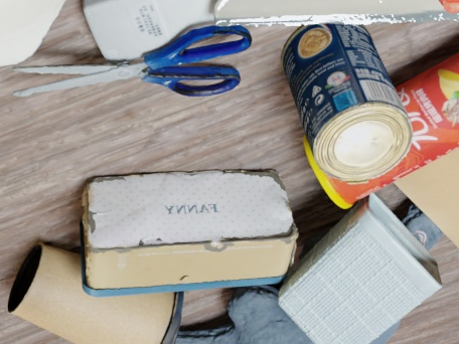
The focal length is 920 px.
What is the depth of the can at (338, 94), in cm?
69.0
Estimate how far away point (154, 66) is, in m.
0.653
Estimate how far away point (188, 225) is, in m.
0.723
